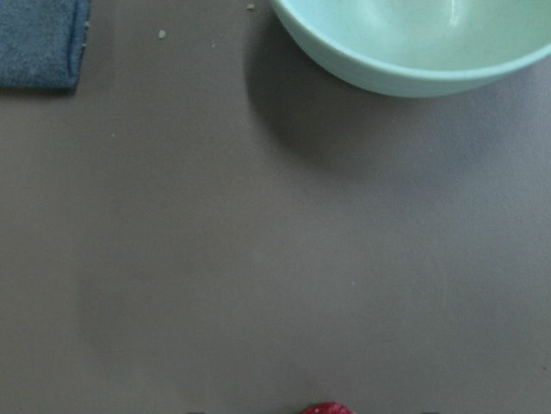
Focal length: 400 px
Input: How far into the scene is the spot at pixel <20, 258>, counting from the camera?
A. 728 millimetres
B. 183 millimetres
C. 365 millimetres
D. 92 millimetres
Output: B
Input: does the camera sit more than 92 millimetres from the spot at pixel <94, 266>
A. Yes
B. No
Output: A
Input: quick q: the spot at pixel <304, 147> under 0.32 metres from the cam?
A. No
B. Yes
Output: B
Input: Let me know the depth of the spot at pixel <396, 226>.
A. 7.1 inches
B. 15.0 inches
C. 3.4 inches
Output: A
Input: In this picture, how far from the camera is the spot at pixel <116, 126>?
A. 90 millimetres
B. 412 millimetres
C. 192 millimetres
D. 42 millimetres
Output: C
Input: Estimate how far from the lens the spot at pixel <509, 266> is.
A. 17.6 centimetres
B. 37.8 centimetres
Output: A
